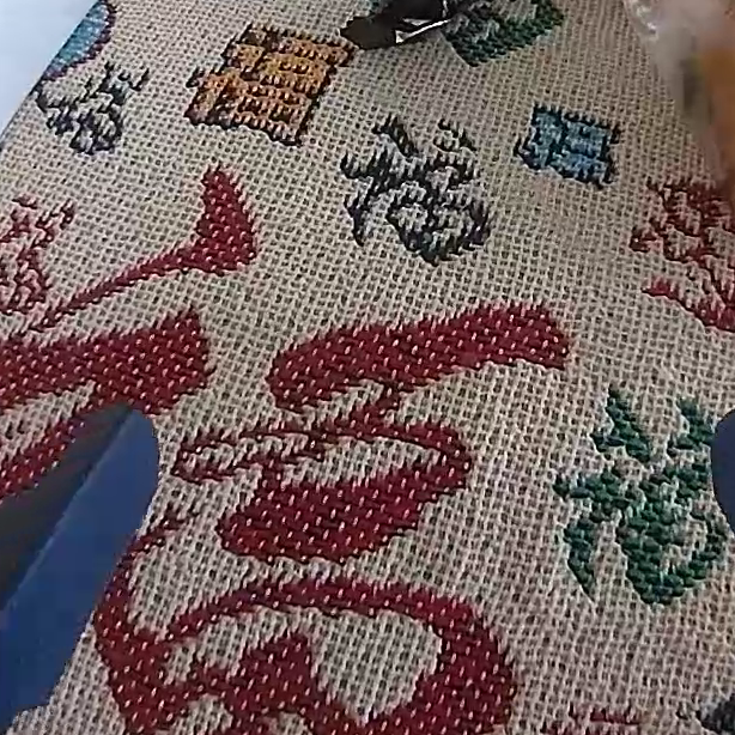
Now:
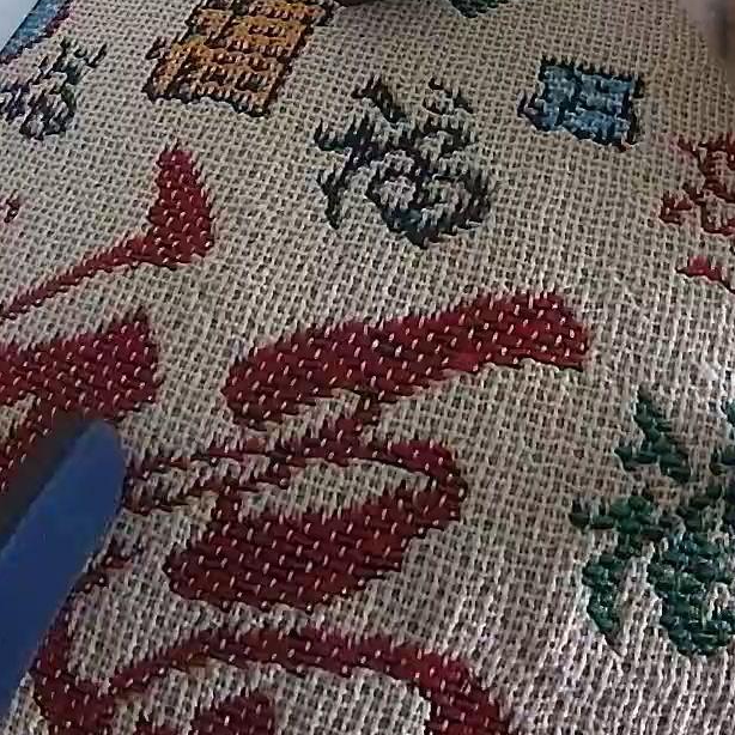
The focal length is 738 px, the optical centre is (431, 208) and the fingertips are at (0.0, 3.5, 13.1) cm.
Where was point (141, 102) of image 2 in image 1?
[184, 126]
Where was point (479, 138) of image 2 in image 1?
[481, 173]
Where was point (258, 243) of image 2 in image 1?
[295, 255]
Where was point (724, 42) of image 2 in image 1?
[689, 100]
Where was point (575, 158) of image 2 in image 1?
[560, 194]
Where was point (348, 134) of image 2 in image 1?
[370, 165]
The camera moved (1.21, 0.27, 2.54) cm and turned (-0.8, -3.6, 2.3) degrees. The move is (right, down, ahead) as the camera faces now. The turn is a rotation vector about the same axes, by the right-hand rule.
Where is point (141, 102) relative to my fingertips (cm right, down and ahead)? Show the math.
Match in image 1: (184, 126)
Lens distortion: noticeable, but triangulation still works here
With the camera's turn undone = (184, 126) rotated by (0.8, 3.6, -2.3) degrees = (231, 126)
Parallax in x = 231 − 141 = 90 px
Pixels from centre = 231 − 431 = -200 px
Depth = (focal length × move right − pixels from centre × move ahead) / parallax = (738 × 1.21 − (-200) × 2.54) / 90 = (892.98 − (-508)) / 90 = 1400.98 / 90 = 15.6 cm
Right of the camera ≈ -6.5 cm
Down from the camera ≈ -2.4 cm
Offset = (right, down, depth) − fingertips = (-6.5, -2.4, 15.6) − (0.0, 3.5, 13.1) = (-6.5, -5.9, 2.5) cm
Is that point where the fingertips would close? no
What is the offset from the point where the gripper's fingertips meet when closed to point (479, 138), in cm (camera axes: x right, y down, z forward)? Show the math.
Match in image 1: (481, 173)
Lens distortion: small
With the camera's turn undone = (481, 173) rotated by (0.8, 3.6, -2.3) degrees = (526, 159)
Parallax in x = 526 − 479 = 47 px
Pixels from centre = 526 − 431 = 95 px
Depth = (focal length × move right − pixels from centre × move ahead) / parallax = (738 × 1.21 − 95 × 2.54) / 47 = (892.98 − 241.3) / 47 = 651.68 / 47 = 13.9 cm
Right of the camera = (x − centre x) × depth / focal length = (479 − 431) × 13.9 / 738 = 0.9 cm
Down from the camera = (y − centre y) × depth / focal length = (138 − 208) × 13.9 / 738 = -1.3 cm
Offset = (right, down, depth) − fingertips = (0.9, -1.3, 13.9) − (0.0, 3.5, 13.1) = (0.9, -4.8, 0.8) cm
Is that point where the fingertips would close? no
